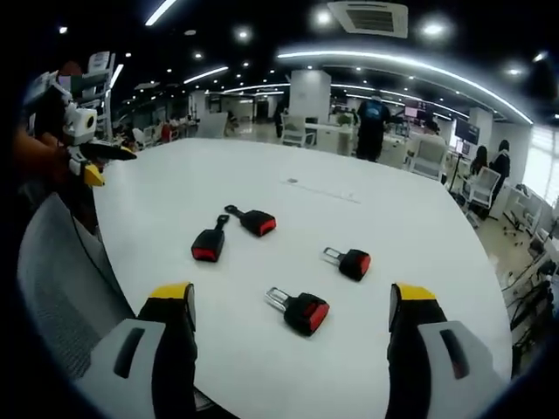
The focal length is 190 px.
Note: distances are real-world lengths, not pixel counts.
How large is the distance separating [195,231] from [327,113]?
4569 millimetres

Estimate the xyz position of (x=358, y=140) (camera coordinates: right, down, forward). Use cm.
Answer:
(123.7, -111.8, 280.4)

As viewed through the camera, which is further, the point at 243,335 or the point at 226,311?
the point at 226,311

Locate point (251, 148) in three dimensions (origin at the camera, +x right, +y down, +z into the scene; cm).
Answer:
(-22.6, -39.0, 117.7)

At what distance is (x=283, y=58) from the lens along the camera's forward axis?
3.773 meters

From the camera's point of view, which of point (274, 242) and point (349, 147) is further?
point (349, 147)

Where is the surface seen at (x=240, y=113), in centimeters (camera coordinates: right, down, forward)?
(-141.1, -297.6, 524.3)

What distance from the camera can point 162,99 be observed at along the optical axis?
4.247 meters

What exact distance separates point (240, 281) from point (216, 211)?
243mm

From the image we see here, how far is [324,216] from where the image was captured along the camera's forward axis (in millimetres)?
463

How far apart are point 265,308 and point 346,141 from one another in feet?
10.235

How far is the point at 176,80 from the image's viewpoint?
412.2cm

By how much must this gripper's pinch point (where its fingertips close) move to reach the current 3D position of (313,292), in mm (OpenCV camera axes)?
(39, 71, 137)

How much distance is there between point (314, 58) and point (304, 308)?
5.136 meters

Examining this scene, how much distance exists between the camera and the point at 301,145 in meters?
2.758

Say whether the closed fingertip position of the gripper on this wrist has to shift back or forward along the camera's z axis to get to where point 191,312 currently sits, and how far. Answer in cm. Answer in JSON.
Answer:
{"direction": "back", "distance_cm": 6.5}

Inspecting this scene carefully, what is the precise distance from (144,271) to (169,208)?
9.85 inches

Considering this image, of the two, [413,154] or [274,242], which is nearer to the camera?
[274,242]

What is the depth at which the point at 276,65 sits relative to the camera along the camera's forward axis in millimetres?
4039

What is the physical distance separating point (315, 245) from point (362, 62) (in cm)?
507.2

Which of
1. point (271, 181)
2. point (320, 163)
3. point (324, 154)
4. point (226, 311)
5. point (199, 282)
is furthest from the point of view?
point (324, 154)

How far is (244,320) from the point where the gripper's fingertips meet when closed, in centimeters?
14.1

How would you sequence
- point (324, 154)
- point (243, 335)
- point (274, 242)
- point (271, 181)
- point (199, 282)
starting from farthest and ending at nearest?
point (324, 154) → point (271, 181) → point (274, 242) → point (199, 282) → point (243, 335)

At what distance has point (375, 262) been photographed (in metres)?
0.320

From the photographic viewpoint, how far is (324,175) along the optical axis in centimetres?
76.4

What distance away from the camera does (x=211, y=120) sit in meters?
1.572

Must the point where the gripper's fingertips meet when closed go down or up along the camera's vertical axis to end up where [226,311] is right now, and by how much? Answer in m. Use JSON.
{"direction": "down", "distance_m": 0.086}
